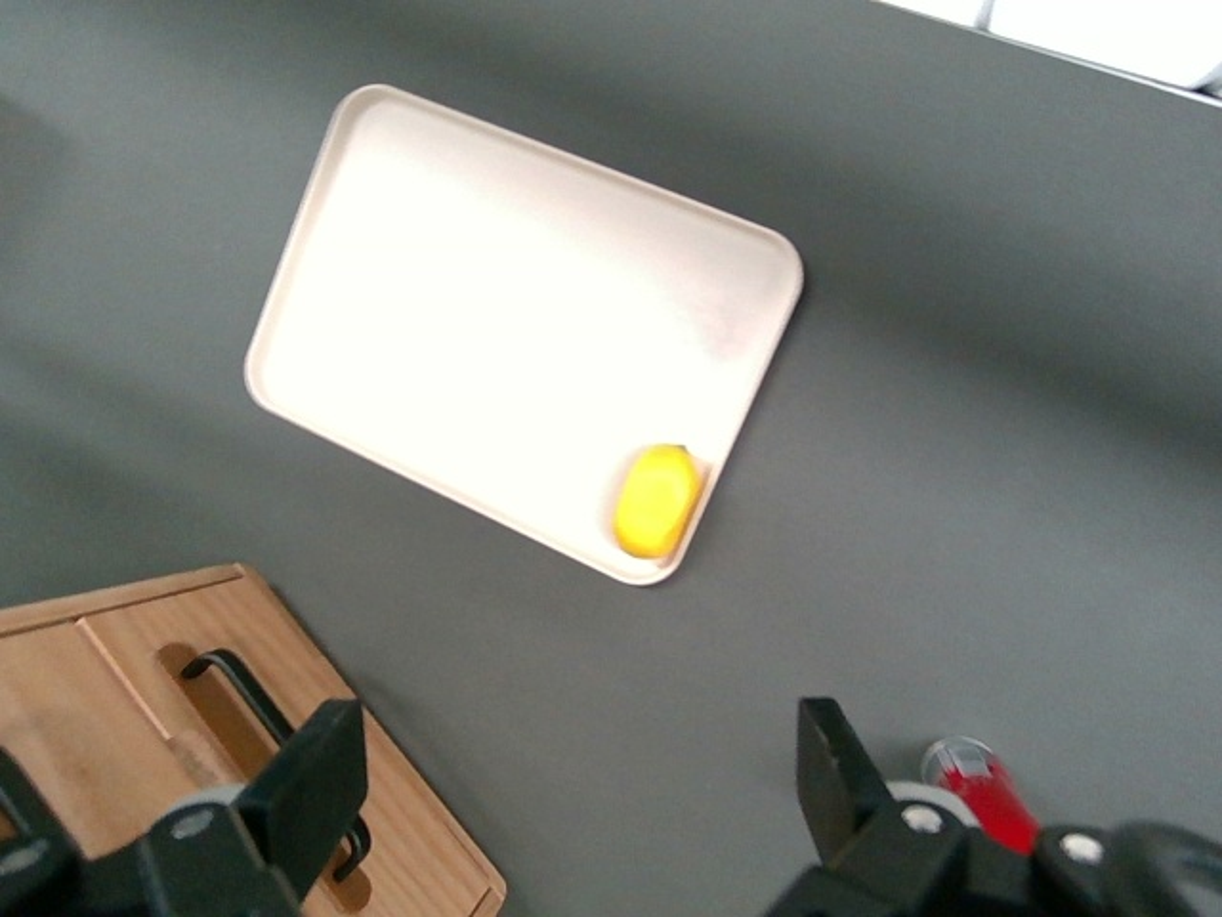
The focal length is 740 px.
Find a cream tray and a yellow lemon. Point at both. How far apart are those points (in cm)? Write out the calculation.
Cream tray: pixel (516, 287), depth ≈ 55.2 cm
Yellow lemon: pixel (653, 495), depth ≈ 49.6 cm
Gap in the image plane ≈ 18.3 cm
Depth gap = 55.2 − 49.6 = 5.6 cm
Straight-line distance = √(gap in the image plane² + depth gap²) = √(18.3² + 5.6²) = 19.1 cm
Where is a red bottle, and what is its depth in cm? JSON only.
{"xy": [986, 799], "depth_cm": 43.2}
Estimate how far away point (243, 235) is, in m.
0.59
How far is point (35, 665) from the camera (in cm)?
40.7
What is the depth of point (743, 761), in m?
0.54
